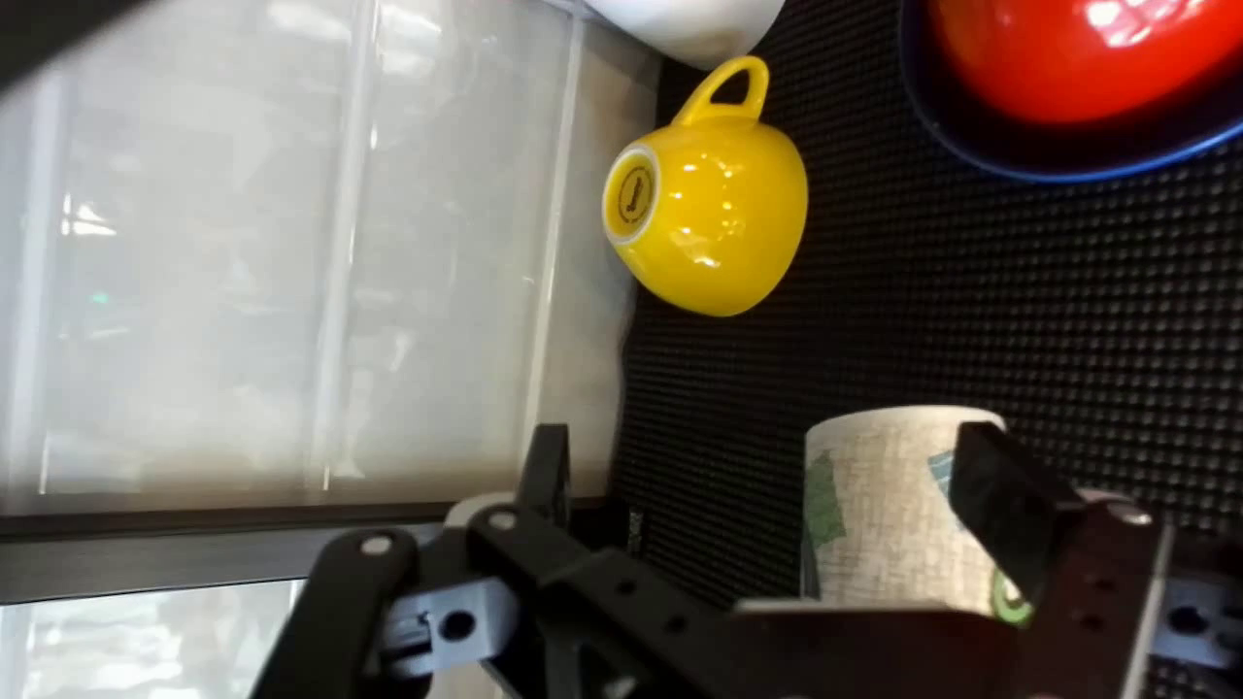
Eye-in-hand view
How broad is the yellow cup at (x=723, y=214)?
3.5 inches
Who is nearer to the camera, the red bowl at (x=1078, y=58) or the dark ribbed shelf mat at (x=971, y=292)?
the red bowl
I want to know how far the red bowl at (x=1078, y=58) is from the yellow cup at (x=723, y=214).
5.4 inches
